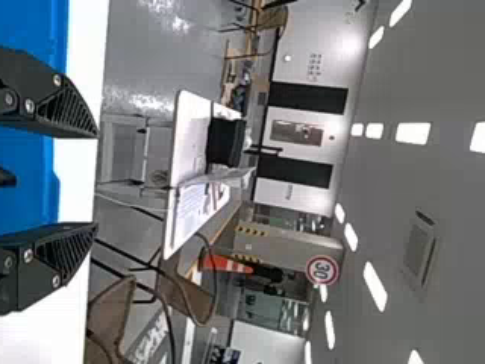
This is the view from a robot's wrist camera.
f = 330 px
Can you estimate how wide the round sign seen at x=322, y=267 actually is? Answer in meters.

0.467 meters

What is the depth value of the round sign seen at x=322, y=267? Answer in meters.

4.969 meters

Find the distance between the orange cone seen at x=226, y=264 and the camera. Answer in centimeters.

498.8 centimeters

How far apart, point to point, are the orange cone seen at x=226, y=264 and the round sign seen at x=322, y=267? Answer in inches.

57.1 inches

